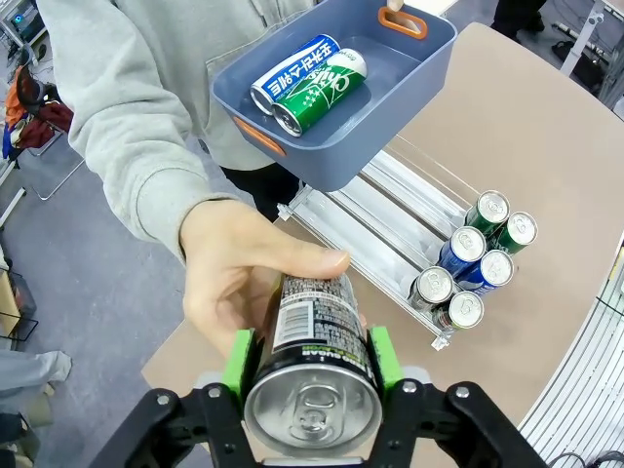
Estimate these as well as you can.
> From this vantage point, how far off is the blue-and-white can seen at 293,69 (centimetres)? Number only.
40.9
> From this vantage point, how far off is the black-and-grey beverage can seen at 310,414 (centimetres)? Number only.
11.2
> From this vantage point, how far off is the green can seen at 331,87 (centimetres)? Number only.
39.8
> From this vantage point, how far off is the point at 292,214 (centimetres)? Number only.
65.5
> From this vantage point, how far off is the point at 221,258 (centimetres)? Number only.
21.9
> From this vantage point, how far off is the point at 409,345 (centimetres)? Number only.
56.0
